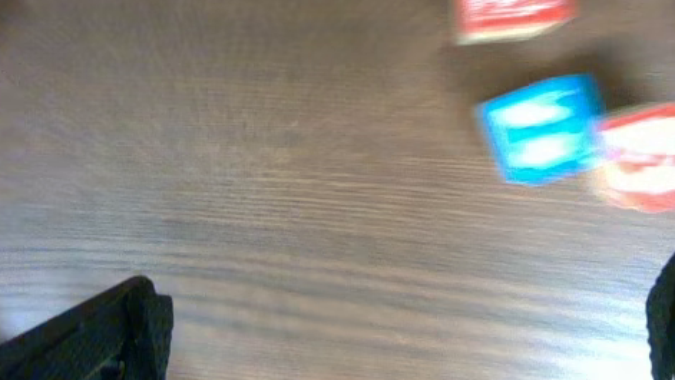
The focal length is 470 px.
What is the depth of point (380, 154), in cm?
20.1
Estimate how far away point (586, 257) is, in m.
0.19
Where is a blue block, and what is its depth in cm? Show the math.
Location: (542, 121)
Edges: (531, 85), (562, 177)
Span in the image = √((562 - 531)² + (177 - 85)²) = 97 px
Physical span ≈ 3.4 cm
Depth = focal length × physical span / span in the image = 470 × 3.4 / 97 = 16.5 cm
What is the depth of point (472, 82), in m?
0.20
